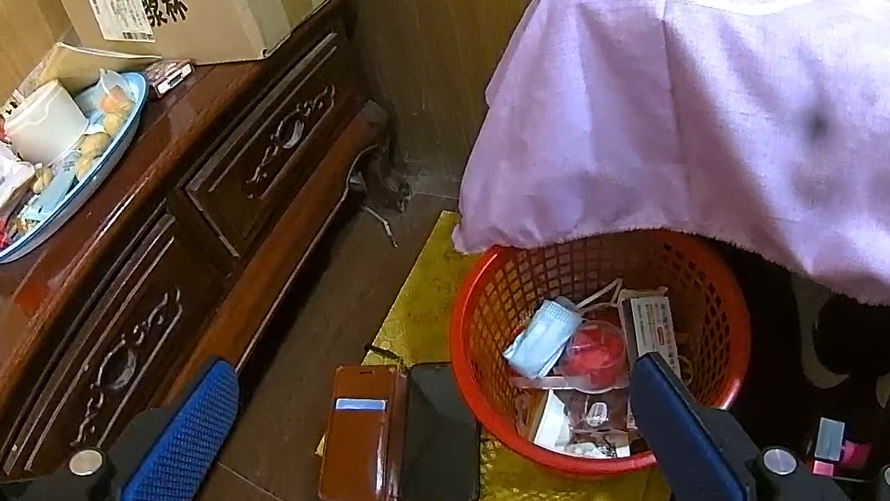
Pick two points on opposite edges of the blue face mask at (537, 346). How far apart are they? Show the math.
Actual size ≈ 6.3 cm
Edges: (518, 372), (569, 307)
Size in pixels = √((569 − 518)² + (372 − 307)²) = 83 px
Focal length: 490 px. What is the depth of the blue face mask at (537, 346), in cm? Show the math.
Distance from the camera = focal length × actual size / size in pixels = 490 × 6.3 / 83 = 37.2 cm
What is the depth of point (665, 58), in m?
0.246
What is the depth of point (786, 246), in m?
0.214
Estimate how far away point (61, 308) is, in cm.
32.5
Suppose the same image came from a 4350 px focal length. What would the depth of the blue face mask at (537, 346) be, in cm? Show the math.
Distance from the camera = focal length × actual size / size in pixels = 4350 × 6.3 / 83 = 330.2 cm
